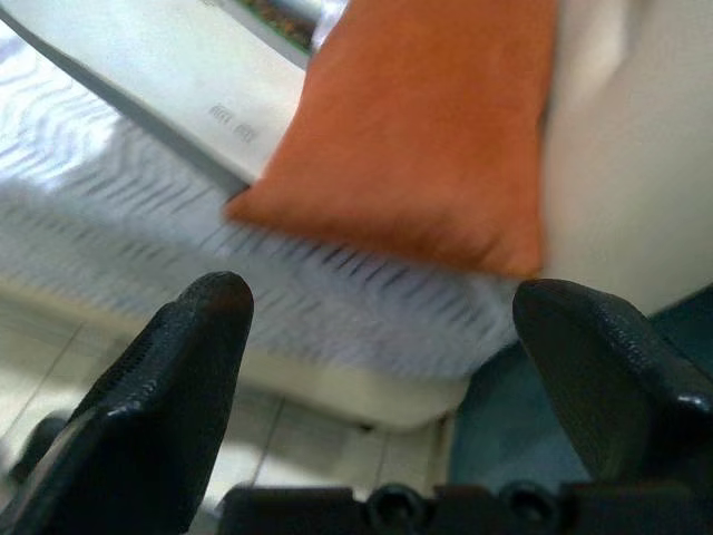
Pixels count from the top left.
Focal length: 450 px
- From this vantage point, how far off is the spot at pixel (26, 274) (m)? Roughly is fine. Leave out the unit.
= 0.52
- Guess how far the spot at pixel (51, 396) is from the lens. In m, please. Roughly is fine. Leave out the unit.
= 0.70
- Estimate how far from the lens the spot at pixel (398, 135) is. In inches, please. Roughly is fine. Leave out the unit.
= 13
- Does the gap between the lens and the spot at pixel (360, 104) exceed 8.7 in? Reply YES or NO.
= YES.
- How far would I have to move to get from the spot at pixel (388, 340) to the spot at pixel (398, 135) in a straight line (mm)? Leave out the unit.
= 203
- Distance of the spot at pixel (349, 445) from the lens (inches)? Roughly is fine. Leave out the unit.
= 31
